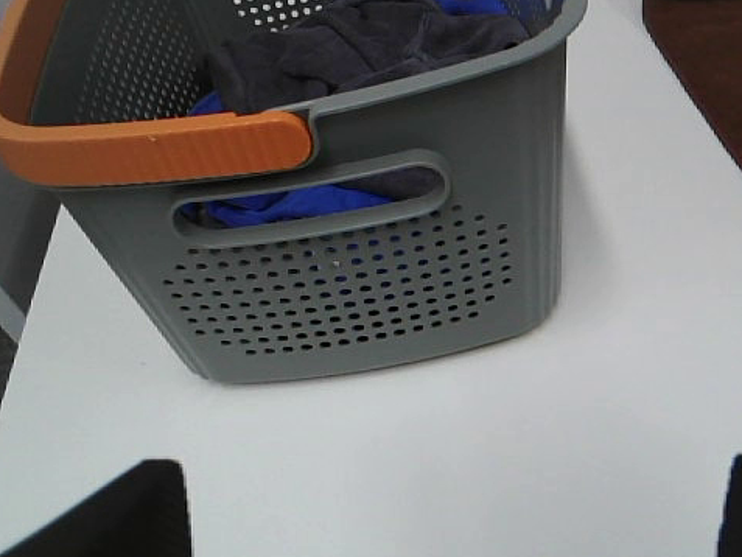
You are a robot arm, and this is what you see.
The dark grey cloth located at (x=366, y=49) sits 51.0 cm from the camera.
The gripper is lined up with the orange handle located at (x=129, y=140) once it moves 12.0 cm left and 2.9 cm up.
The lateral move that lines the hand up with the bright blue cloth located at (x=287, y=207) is 8.0 cm left.
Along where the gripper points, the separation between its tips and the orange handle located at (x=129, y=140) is 19.6 cm.
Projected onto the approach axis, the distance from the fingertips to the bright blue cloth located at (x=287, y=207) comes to 27.6 cm.
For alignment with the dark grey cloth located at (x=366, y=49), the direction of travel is left.
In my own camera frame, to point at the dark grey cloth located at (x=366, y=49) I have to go up.
